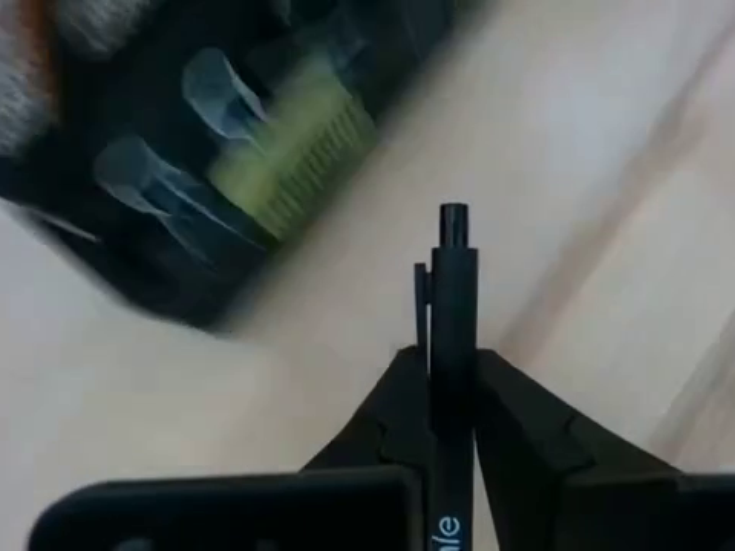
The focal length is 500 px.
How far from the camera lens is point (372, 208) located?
159 millimetres

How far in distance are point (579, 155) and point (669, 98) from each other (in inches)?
1.33

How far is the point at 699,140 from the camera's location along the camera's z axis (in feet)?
0.469

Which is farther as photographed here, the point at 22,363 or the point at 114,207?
the point at 22,363

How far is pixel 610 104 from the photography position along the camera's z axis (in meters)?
0.151

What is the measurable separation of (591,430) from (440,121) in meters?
0.119

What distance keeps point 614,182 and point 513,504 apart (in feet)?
0.362

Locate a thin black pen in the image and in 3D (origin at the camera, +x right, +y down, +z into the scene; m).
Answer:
[450,291], at (0.016, 0.003, 0.095)

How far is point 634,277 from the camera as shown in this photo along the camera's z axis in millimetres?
139

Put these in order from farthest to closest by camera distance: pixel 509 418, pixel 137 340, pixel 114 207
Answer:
pixel 137 340 > pixel 114 207 > pixel 509 418

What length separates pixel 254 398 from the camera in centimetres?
15.4

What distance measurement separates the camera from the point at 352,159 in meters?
0.163

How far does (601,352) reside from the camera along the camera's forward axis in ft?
0.449

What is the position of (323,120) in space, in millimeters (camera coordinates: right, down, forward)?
(-13, -46, 150)

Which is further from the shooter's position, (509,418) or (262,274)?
(262,274)

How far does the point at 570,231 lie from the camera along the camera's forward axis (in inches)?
5.72

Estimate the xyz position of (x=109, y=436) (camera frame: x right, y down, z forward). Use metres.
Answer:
(-0.080, 0.050, 0.160)

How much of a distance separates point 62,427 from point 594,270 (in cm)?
17.3
